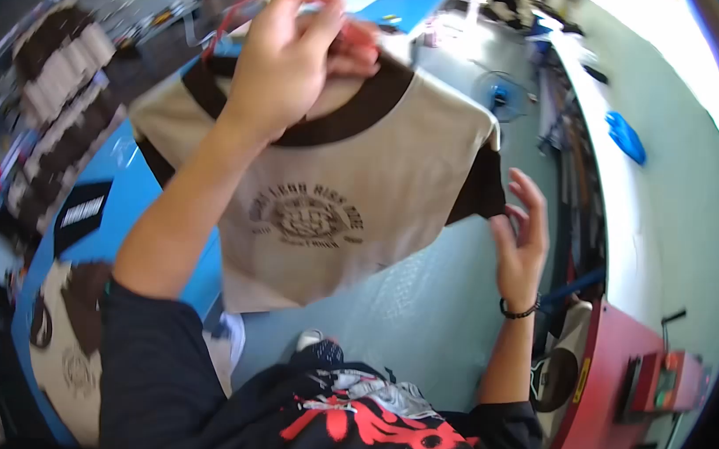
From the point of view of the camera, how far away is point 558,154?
181.2 cm

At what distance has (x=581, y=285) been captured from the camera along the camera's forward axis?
4.003 feet

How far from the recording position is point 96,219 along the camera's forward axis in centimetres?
71.9

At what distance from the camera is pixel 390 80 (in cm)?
20.8

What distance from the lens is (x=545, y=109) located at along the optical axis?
2107mm

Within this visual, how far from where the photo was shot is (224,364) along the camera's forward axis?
62.7 cm

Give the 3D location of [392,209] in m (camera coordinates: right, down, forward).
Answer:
(0.043, -0.019, 0.349)

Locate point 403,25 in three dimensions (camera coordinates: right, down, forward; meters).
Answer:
(0.333, -1.326, 1.433)

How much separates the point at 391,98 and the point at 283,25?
11.7cm

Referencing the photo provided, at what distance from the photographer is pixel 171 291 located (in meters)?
0.207

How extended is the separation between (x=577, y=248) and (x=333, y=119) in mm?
1758

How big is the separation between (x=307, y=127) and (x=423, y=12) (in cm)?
225.8

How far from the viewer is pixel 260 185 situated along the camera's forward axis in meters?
0.326

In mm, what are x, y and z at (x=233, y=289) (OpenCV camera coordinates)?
(-334, 175, 651)

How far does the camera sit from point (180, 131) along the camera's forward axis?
0.227 metres

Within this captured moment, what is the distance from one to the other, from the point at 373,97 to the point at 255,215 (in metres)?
0.242

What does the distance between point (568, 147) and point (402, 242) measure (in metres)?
2.294

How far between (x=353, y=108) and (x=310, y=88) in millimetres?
85
